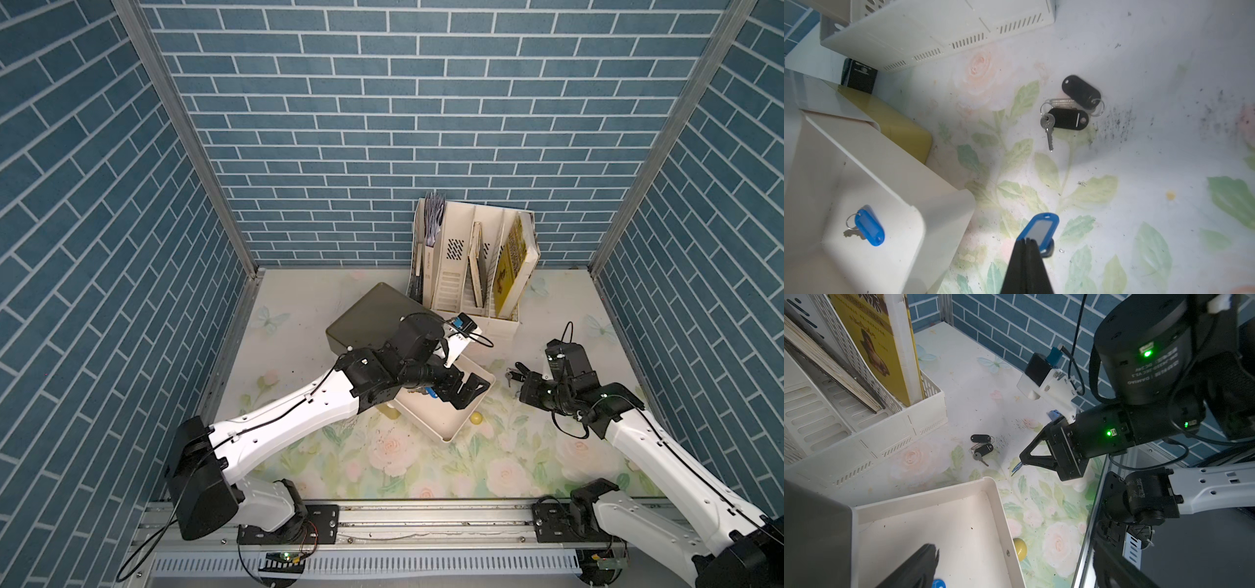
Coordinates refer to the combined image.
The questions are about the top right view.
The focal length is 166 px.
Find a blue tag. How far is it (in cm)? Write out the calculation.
Position in the image: (869, 226)
Edges: (859, 210), (880, 245)
Size in the image = sqrt((880 - 859)**2 + (245 - 210)**2) = 41 px
Physical size ~ 4.9 cm
Distance from the camera = focal length * physical size / size in the image = 166 * 4.9 / 41 = 19.8 cm
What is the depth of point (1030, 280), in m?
0.066
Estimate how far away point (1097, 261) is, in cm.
18.2
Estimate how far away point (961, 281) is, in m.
0.245
